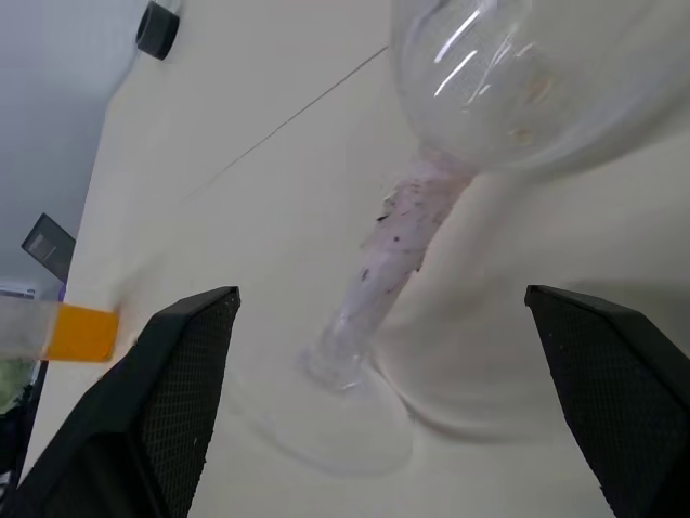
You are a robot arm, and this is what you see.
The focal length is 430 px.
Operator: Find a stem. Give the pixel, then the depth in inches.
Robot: (396, 260), 5.2 inches
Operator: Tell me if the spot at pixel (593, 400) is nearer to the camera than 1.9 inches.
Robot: no
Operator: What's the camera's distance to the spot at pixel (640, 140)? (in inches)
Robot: 4.6
